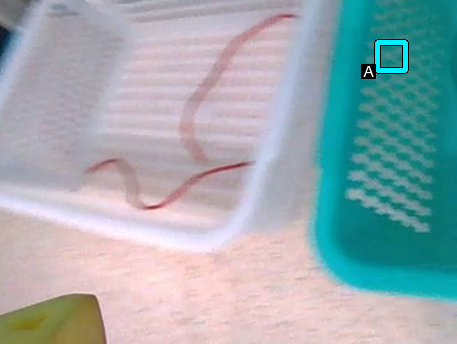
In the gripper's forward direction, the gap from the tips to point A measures 0.26 m.
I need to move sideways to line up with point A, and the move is 0.07 m to the right.
